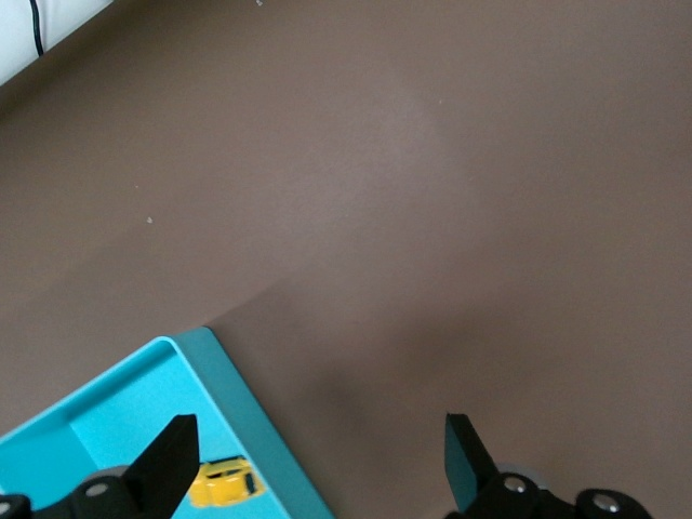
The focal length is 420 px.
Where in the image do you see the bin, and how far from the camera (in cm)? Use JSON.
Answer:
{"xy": [261, 434], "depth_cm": 46.5}

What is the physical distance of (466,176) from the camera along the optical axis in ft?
1.58

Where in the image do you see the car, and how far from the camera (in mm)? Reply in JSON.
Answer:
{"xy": [222, 482], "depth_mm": 485}

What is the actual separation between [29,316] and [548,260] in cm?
64.0

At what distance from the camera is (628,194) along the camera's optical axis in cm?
46.9

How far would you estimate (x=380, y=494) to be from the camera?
509 millimetres

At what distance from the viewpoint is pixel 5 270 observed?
20.66 inches

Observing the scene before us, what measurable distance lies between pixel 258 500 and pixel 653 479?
1.541 ft

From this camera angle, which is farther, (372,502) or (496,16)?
(372,502)

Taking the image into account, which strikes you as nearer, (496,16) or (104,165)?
(496,16)

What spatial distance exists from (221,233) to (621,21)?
1.679 ft

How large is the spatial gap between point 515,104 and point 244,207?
1.094 feet

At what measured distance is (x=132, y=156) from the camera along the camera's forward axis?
505mm

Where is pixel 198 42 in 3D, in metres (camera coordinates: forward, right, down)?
(0.492, -0.179, -0.262)

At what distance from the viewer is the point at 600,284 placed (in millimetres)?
477

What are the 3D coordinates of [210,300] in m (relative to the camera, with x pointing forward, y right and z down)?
(0.509, -0.169, 0.044)

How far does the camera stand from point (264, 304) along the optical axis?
50.5 cm

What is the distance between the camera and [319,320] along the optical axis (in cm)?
50.1
